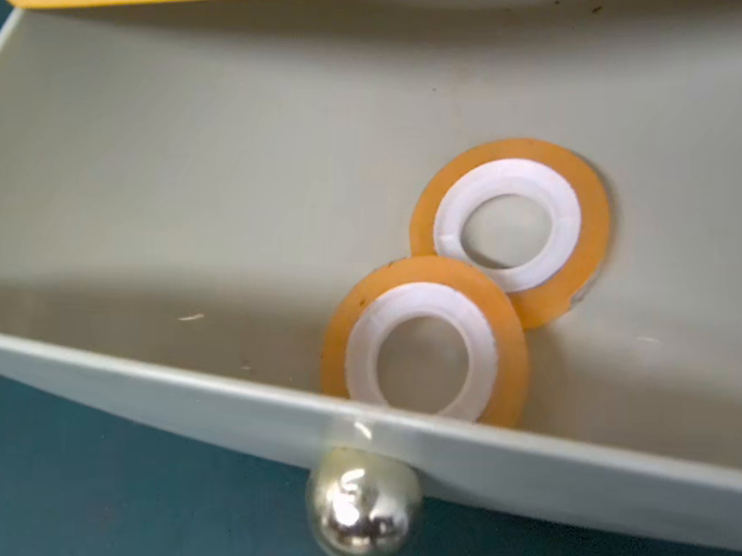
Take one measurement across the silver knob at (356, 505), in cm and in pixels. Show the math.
Physical span ≈ 2.1 cm
Edges: (308, 485), (410, 529)
Span in the image = √((410 − 308)² + (529 − 485)²) = 111 px
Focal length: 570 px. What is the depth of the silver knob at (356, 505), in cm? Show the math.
Distance = focal length × physical span ÷ span in the image = 570 × 2.1 ÷ 111 = 10.8 cm
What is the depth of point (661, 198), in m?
0.161
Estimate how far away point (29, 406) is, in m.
0.213
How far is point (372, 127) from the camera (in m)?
0.190
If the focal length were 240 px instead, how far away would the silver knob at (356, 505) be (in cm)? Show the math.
Distance = focal length × physical span ÷ span in the image = 240 × 2.1 ÷ 111 = 4.5 cm
